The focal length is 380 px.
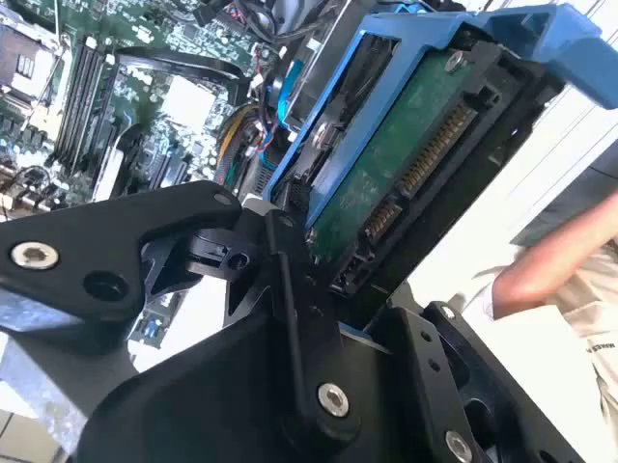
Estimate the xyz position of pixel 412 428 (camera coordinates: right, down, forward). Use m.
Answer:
(0.020, 0.038, 0.072)

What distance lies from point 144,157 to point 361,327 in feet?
1.29

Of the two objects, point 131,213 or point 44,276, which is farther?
point 131,213

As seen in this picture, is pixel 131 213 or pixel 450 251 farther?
pixel 450 251

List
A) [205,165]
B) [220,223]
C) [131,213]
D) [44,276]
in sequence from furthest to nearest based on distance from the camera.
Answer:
[205,165] > [220,223] > [131,213] > [44,276]

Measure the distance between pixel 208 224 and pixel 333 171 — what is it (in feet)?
0.17

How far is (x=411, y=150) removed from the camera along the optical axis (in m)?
0.10

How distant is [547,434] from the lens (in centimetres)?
8.5

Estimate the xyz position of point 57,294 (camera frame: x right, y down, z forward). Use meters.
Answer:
(-0.039, 0.010, 0.059)

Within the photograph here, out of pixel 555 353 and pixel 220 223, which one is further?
pixel 555 353

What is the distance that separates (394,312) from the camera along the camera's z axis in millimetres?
103

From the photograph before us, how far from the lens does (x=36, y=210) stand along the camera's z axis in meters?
0.45

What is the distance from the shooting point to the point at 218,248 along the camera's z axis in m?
0.11

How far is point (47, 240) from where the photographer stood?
6.6 cm

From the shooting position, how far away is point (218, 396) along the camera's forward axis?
0.202 ft

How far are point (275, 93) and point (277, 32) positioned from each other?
11.1 cm

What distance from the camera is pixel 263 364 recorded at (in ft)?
0.24

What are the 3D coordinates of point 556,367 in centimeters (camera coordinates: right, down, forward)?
(41.2, 22.8, 62.6)

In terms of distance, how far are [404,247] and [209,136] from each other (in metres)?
0.36

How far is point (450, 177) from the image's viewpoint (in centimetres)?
9.2

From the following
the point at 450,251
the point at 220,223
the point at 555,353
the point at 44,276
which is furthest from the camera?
the point at 555,353

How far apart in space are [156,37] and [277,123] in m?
0.16
